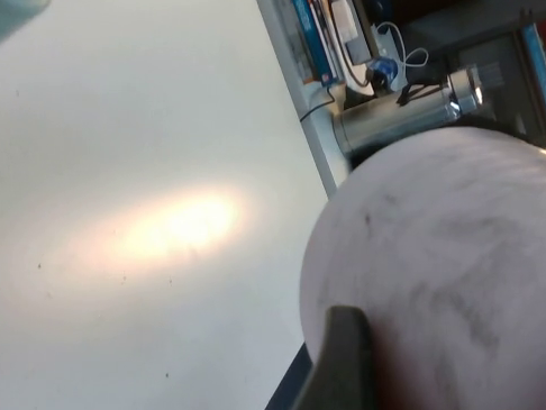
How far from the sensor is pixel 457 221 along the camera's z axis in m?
0.110

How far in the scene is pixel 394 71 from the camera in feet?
4.753

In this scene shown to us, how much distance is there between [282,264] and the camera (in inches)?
32.06

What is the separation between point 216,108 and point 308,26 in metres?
0.342

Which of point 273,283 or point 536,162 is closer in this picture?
point 536,162

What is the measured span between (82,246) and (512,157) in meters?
0.403

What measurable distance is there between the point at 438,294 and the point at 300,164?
91.0cm

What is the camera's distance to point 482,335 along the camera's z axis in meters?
0.091

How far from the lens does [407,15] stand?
2.893 meters

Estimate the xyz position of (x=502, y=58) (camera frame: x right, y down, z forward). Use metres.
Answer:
(0.959, -0.611, 2.808)

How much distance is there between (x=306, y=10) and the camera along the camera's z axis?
1049 millimetres

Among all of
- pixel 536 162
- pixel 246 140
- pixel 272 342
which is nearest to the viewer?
pixel 536 162

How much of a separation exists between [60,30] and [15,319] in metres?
0.251

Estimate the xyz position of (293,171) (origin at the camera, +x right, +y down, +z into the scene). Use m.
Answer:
(0.030, -0.049, 0.972)

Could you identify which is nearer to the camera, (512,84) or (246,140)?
(246,140)

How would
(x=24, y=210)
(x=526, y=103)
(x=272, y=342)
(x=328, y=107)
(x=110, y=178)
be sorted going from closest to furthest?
(x=24, y=210) → (x=110, y=178) → (x=272, y=342) → (x=328, y=107) → (x=526, y=103)

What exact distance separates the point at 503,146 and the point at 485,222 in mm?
34

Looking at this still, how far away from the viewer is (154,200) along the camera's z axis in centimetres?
59.3

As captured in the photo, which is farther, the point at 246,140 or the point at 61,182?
the point at 246,140

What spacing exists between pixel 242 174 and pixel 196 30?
0.181 meters

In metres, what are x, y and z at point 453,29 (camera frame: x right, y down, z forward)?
(0.763, -0.743, 2.849)

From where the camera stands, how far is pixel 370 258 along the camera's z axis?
0.123m

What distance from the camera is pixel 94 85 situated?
568 millimetres
